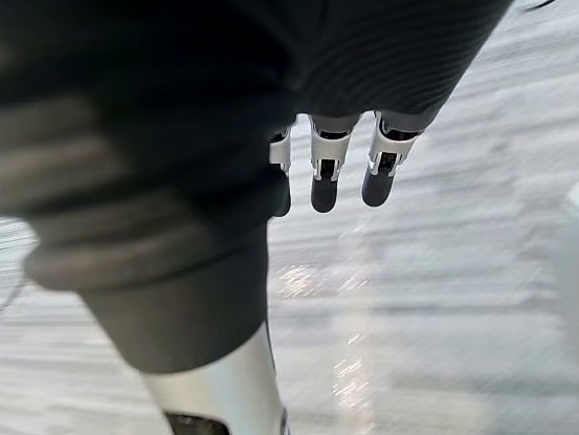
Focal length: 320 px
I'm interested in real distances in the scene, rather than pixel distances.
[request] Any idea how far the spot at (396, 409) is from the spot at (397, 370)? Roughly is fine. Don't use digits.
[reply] Five centimetres.
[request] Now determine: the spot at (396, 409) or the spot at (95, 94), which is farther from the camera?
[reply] The spot at (396, 409).
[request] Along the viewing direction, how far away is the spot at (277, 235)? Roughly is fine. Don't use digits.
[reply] Sixty-three centimetres.
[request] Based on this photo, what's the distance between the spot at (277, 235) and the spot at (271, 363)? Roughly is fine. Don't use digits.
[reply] Fifty-six centimetres.
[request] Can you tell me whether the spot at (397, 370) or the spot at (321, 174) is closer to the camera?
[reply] The spot at (321, 174).
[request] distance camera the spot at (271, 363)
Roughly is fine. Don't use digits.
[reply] Eight centimetres.
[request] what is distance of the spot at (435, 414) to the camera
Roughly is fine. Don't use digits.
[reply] Forty-three centimetres.
